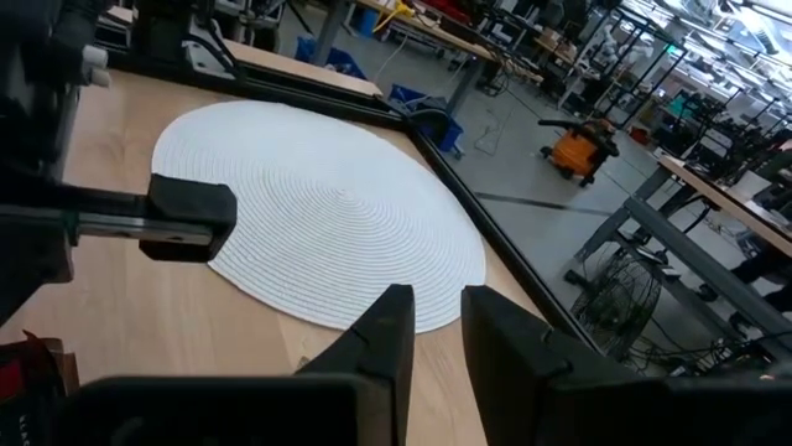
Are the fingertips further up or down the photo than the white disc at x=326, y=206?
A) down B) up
A)
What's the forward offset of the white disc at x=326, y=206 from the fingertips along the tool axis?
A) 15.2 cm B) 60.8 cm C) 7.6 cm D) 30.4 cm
D)
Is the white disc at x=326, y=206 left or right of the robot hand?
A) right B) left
B)
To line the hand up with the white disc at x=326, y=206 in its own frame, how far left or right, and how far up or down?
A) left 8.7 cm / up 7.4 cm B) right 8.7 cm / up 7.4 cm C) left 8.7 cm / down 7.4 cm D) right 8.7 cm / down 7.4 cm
C)
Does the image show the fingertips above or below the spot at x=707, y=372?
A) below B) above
B)
